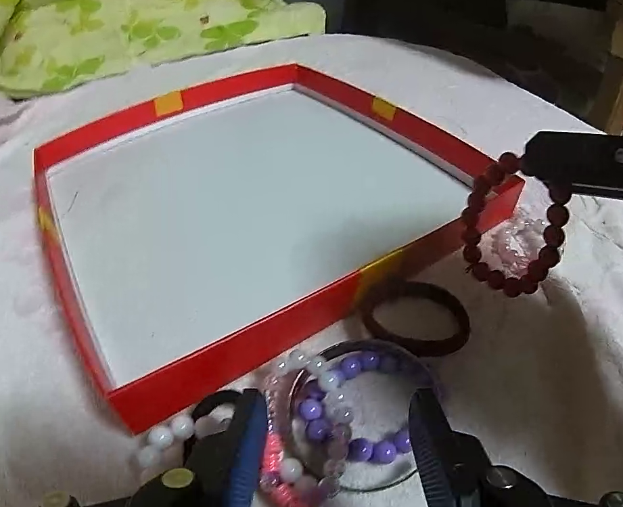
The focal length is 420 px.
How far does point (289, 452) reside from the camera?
0.479ft

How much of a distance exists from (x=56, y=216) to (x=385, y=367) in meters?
0.24

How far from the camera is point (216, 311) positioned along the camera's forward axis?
19.2 centimetres

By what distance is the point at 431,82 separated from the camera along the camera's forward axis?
0.46m

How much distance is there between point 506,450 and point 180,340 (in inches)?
5.91

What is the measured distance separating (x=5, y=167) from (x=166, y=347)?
0.34 m

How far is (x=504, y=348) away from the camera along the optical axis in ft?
0.59

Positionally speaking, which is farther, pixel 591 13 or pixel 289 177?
pixel 591 13

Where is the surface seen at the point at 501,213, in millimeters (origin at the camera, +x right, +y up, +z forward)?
(121, 28, 247)

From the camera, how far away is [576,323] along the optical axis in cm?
19.1

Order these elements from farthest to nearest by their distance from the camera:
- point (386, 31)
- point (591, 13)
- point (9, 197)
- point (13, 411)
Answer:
1. point (386, 31)
2. point (591, 13)
3. point (9, 197)
4. point (13, 411)

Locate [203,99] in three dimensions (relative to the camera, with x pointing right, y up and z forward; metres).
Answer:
(-0.101, 0.145, 0.363)

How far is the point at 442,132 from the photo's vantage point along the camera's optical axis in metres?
0.29

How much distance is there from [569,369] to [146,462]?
0.20 metres

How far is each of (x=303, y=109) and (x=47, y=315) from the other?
0.894 ft

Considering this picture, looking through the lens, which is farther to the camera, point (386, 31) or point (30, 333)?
point (386, 31)

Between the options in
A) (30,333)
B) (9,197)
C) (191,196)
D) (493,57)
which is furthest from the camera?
(493,57)

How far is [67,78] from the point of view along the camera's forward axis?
0.52 meters

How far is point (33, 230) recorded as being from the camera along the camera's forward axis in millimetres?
252

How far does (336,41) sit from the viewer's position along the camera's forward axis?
0.61 metres

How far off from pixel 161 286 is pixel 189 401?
0.07 meters

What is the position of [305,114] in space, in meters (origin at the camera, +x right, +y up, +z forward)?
(-0.006, 0.125, 0.357)

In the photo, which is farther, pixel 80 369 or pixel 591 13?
pixel 591 13
